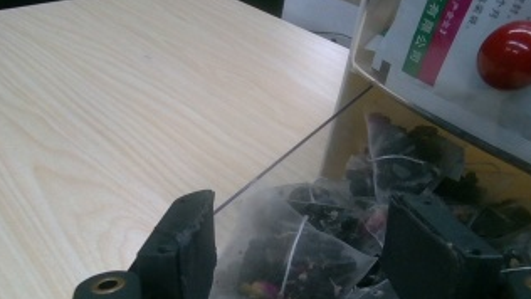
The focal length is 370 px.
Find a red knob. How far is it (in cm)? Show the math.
Position in the image: (516, 54)
Edge pixels: (516, 20), (516, 88)
Size in the image = 88 - 20 = 68 px
Physical size ≈ 1.7 cm
Depth = focal length × physical size / size in the image = 370 × 1.7 / 68 = 9.2 cm
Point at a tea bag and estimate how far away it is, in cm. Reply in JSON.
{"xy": [293, 262], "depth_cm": 12.7}
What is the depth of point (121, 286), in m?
0.066
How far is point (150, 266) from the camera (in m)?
0.069
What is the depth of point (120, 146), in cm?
26.2
